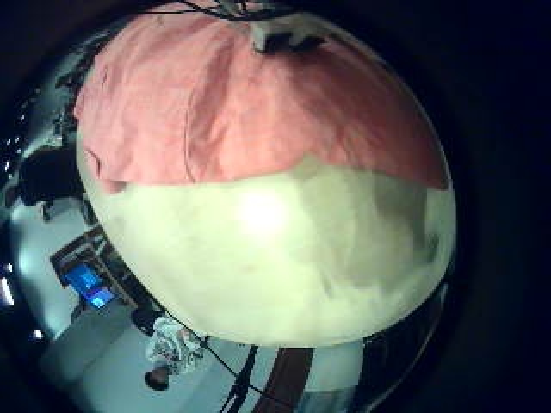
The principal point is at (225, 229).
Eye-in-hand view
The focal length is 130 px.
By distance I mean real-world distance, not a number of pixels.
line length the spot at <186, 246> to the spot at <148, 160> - 3.3 in
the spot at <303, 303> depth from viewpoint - 3.6 in
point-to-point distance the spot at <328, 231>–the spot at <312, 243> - 0.5 in
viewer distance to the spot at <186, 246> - 4.9 in
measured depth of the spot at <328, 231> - 2.4 in
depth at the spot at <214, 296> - 5.9 in
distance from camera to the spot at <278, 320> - 4.7 in
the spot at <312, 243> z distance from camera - 2.7 in
